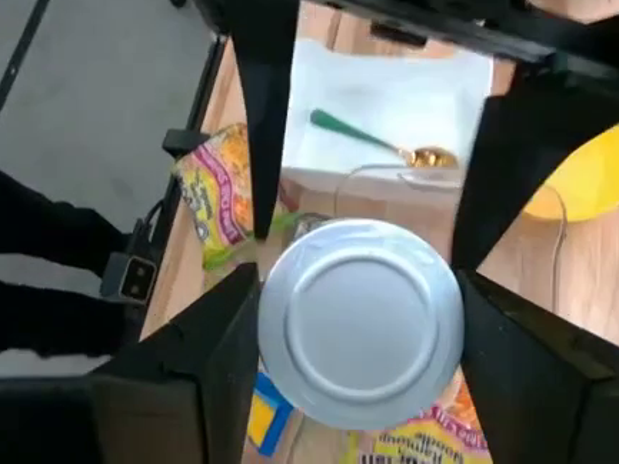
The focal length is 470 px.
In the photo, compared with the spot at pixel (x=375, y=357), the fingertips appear higher.
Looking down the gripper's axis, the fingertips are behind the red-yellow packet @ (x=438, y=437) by 166 mm.
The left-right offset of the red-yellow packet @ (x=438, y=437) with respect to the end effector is 80 mm to the right.
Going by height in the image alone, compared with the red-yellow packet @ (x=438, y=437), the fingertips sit higher.
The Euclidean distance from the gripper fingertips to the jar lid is 16 mm.
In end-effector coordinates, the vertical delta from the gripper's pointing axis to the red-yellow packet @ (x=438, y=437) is 225 mm down.
